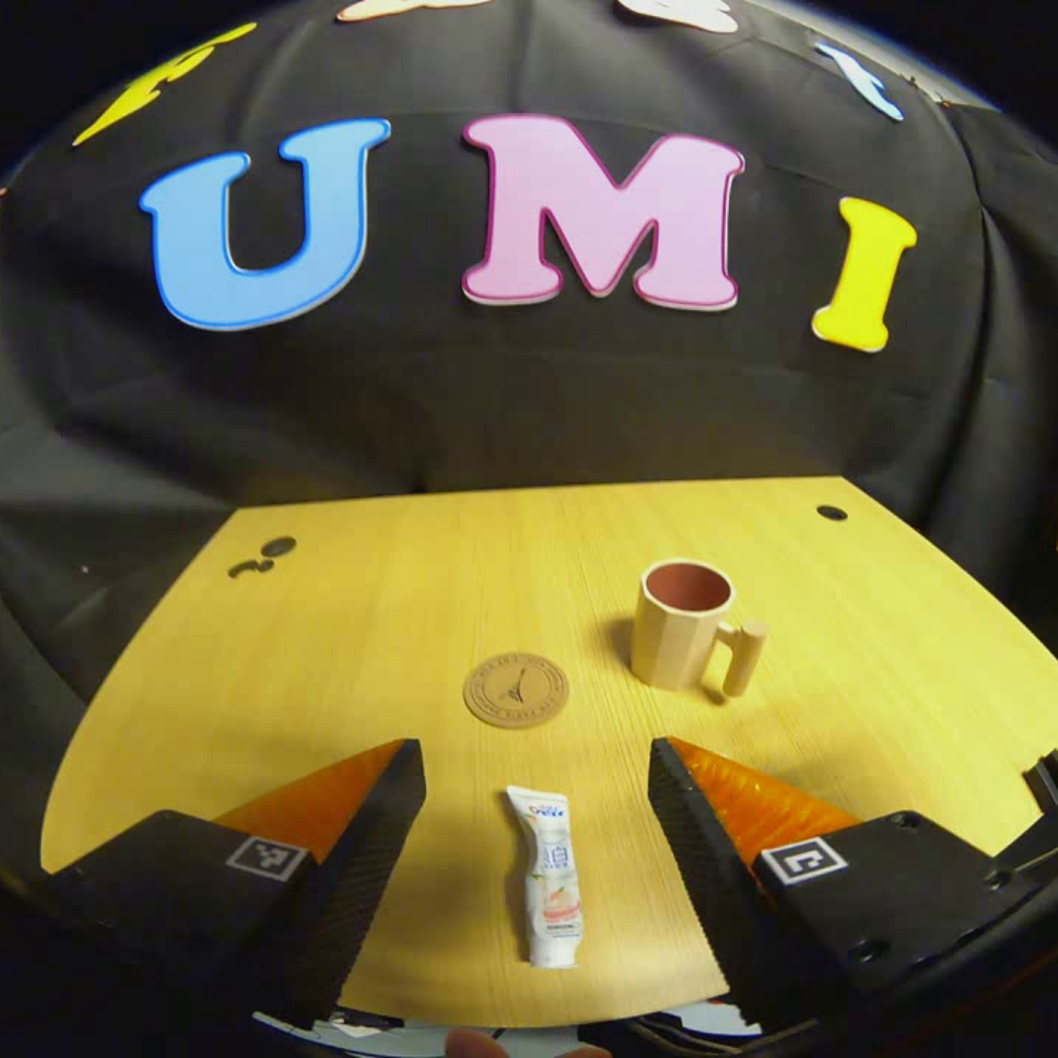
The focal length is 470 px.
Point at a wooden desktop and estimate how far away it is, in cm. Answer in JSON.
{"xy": [366, 617], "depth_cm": 46.4}
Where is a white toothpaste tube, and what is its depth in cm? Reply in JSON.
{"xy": [544, 897], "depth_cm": 21.2}
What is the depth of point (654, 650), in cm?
36.9
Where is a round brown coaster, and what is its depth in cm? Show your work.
Position in the image: (517, 691)
Opposite edges: (463, 689), (569, 689)
Size in pixels = 569 - 463 = 106 px
Physical size: about 9.1 cm
Depth = focal length * physical size / size in pixels = 470 * 9.1 / 106 = 40.3 cm
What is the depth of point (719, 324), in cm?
54.3
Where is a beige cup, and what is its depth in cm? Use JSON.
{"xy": [688, 628], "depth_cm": 34.0}
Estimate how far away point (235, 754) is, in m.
0.292
